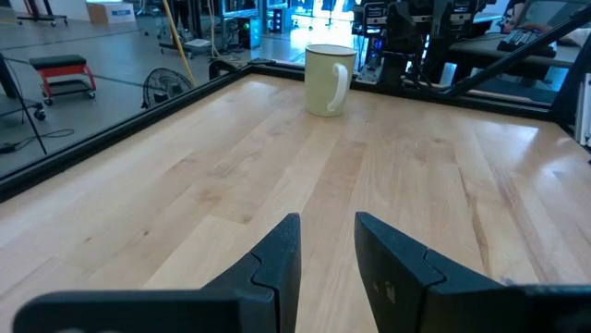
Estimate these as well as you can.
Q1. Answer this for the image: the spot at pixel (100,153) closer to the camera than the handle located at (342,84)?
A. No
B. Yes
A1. B.

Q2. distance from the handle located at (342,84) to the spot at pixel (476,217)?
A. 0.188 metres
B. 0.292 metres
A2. B.

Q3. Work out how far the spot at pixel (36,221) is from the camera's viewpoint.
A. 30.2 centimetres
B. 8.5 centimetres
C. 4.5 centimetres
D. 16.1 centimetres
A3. A.

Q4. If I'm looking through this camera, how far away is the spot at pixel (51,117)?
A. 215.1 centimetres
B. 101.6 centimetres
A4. A.

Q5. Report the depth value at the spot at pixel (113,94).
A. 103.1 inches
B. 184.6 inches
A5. A.

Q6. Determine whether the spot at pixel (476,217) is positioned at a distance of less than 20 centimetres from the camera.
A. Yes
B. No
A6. B.

